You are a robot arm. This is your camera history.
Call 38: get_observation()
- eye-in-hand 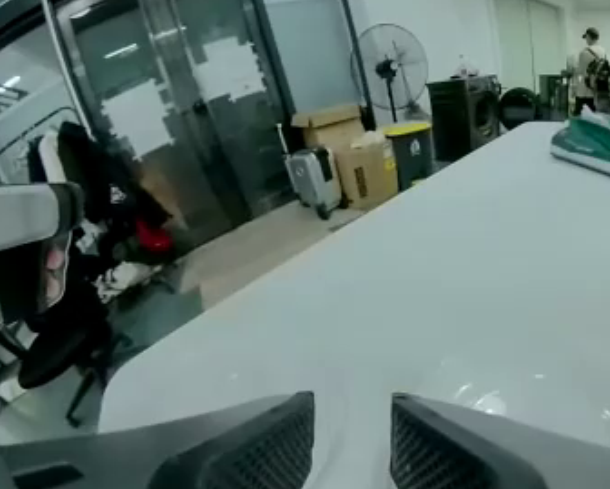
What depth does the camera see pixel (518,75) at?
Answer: 10.7 ft
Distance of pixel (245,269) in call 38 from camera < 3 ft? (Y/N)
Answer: N
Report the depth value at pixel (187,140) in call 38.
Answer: 7.5 ft
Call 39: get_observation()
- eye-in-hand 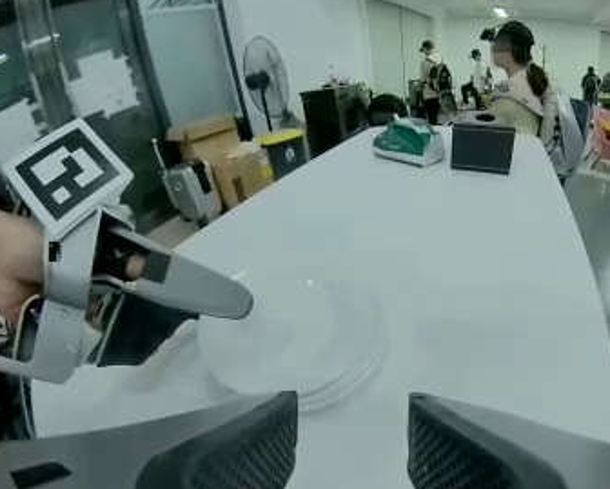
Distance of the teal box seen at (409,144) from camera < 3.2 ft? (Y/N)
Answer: Y
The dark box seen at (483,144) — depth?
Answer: 1.5 ft
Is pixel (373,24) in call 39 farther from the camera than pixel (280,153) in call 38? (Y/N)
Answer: Y
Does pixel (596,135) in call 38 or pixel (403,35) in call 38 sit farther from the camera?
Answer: pixel (403,35) in call 38
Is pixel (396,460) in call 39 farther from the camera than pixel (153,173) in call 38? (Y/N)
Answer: N
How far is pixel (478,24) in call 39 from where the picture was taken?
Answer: 13.9 ft
